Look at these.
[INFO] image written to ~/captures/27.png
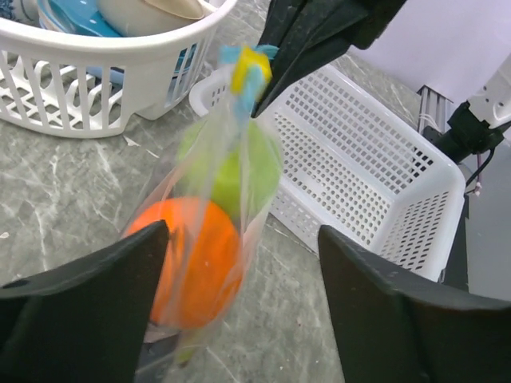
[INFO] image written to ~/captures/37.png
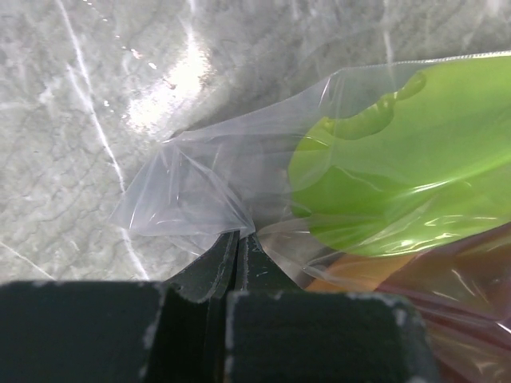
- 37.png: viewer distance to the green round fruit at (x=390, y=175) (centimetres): 14
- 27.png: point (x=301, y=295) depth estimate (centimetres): 38
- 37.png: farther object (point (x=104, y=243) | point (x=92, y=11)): point (x=104, y=243)
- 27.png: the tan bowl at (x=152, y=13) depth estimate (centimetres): 37
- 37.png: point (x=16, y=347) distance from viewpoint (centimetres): 3
